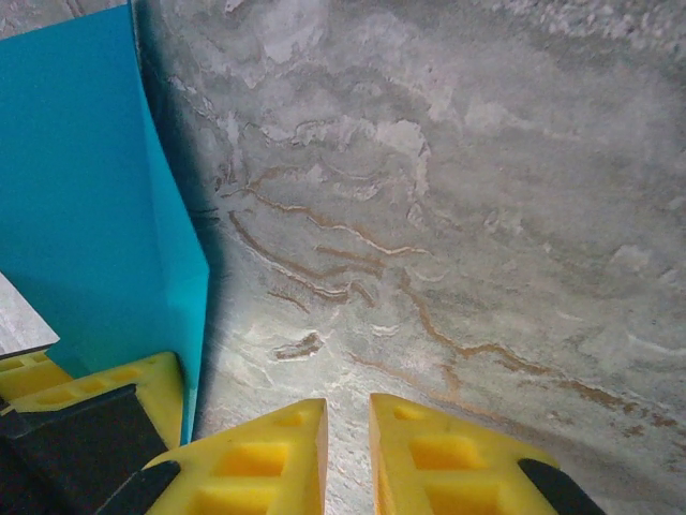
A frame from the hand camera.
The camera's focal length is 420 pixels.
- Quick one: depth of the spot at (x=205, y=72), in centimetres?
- Roughly 13.1cm.
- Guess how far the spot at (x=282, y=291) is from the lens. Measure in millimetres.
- Roughly 132mm.
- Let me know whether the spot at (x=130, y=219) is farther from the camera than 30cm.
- No.
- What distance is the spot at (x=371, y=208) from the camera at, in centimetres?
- Roughly 10.4cm.
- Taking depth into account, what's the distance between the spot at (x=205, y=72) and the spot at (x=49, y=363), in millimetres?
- Roughly 135mm.
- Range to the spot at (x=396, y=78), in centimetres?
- Roughly 9.1cm.
